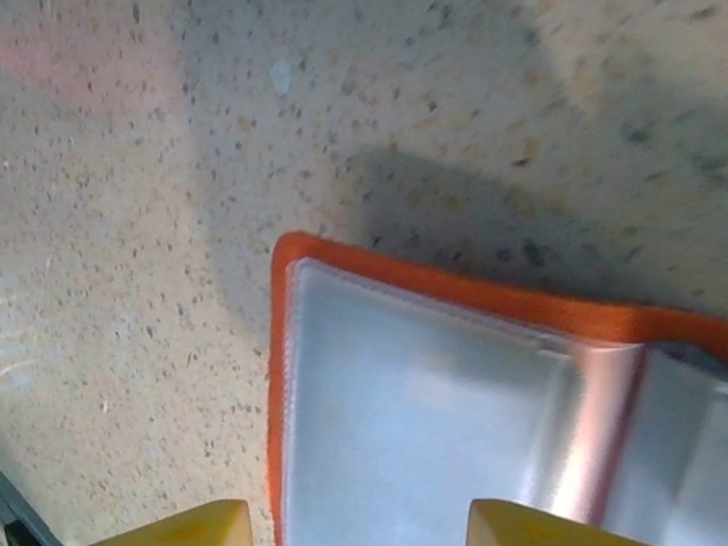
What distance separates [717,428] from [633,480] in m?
0.017

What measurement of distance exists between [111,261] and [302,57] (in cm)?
12.9

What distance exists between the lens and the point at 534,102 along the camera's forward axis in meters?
0.107

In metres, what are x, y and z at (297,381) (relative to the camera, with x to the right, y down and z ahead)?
(-0.014, 0.022, 0.129)

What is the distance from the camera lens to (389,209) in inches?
5.29

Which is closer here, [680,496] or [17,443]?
[680,496]

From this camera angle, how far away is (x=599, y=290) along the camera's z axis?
107 millimetres

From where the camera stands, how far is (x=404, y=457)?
118 mm

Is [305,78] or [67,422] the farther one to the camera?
[67,422]

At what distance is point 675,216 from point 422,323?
42 millimetres

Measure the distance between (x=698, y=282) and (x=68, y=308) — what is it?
0.251m

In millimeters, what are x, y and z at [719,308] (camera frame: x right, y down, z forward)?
(53, 5, 95)

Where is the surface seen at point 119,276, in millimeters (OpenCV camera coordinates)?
(-90, 1, 231)

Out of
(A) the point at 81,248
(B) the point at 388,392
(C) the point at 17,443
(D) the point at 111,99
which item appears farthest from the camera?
(C) the point at 17,443

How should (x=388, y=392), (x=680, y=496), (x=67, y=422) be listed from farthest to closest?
(x=67, y=422), (x=388, y=392), (x=680, y=496)

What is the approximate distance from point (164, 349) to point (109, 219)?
5.0 centimetres

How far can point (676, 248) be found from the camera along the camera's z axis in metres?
0.097

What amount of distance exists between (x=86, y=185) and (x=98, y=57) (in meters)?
0.050

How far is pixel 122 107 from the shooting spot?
0.656ft

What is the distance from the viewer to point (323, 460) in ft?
0.427

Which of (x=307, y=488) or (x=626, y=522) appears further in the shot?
(x=307, y=488)

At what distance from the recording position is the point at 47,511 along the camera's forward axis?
383 millimetres

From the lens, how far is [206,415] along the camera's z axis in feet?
0.692
